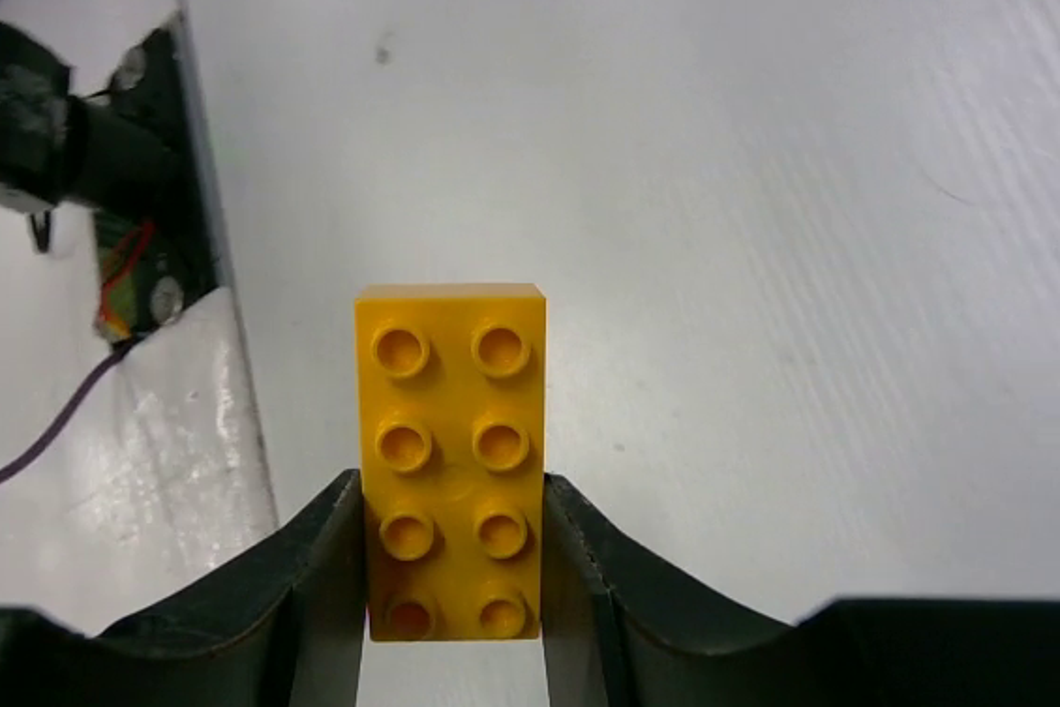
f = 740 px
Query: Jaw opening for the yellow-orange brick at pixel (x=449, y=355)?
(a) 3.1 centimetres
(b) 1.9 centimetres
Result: a
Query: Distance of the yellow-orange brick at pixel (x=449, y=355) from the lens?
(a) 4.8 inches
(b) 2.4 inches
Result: a
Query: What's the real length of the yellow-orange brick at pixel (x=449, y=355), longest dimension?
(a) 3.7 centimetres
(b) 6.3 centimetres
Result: b
